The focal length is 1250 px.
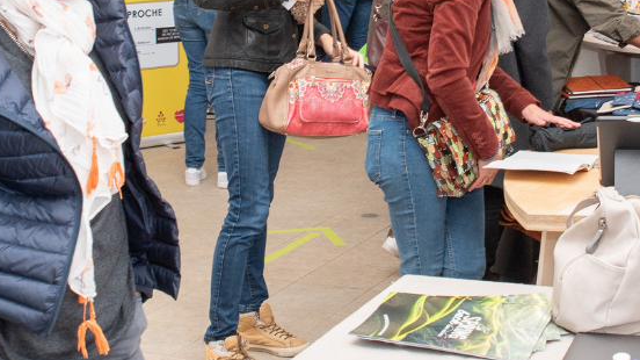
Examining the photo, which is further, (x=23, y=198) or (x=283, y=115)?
(x=283, y=115)

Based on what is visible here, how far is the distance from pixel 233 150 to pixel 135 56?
61.8 inches

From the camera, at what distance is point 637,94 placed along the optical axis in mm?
4633

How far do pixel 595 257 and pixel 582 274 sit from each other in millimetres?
38

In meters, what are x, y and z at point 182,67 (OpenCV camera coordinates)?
(-0.86, -0.70, 7.71)

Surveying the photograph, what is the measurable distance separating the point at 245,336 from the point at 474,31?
1415mm

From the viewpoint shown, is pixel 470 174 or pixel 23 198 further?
pixel 470 174

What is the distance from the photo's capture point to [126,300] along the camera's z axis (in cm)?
204

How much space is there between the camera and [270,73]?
3.73 m

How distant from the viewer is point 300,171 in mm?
7245

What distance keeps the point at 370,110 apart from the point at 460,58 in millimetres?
447

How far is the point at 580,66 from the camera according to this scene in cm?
564

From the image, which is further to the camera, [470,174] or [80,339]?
[470,174]

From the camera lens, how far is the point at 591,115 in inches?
179

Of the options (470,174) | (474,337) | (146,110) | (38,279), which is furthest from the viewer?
(146,110)

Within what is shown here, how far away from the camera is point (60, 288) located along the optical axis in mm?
1826

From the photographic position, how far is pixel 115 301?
6.57 feet

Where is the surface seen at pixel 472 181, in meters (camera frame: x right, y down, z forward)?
(0.40, 0.00, 3.33)

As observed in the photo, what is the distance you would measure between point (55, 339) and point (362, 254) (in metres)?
3.67

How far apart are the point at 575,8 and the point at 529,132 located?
630mm

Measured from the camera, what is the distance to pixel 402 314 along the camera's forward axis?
7.74ft

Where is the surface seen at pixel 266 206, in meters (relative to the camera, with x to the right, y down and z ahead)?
(-0.16, 0.08, 3.76)

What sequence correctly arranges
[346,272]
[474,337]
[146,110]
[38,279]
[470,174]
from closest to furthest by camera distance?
[38,279] → [474,337] → [470,174] → [346,272] → [146,110]
